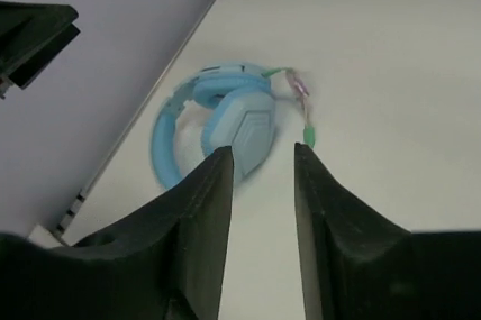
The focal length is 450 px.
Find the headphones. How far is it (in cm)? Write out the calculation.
Pixel: (235, 89)
Edge pixels: (221, 64), (238, 181)
Span in pixels = √((238 − 221)² + (181 − 64)²) = 118 px
Real span ≈ 16.2 cm
Distance = focal length × real span ÷ span in pixels = 450 × 16.2 ÷ 118 = 61.8 cm
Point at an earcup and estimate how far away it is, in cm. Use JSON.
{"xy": [239, 122], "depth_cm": 53.1}
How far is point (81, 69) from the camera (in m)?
0.775
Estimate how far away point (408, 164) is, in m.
0.488
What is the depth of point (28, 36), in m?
0.368
